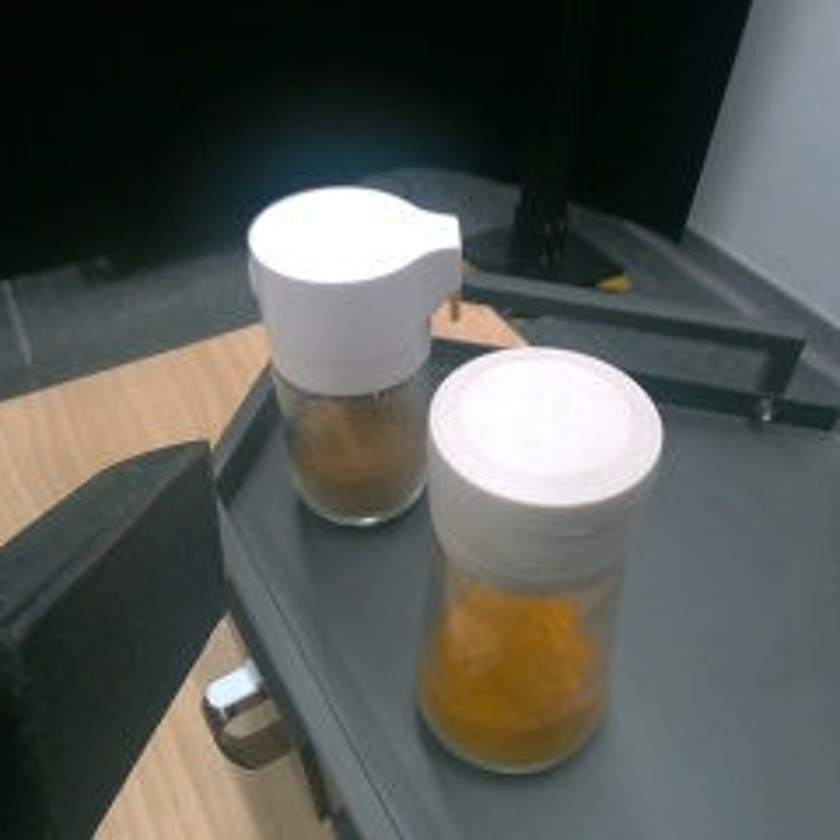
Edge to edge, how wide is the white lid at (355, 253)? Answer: around 7.3 centimetres
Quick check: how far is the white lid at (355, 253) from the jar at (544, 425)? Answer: around 10.8 centimetres
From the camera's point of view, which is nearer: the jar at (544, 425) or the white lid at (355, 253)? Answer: the jar
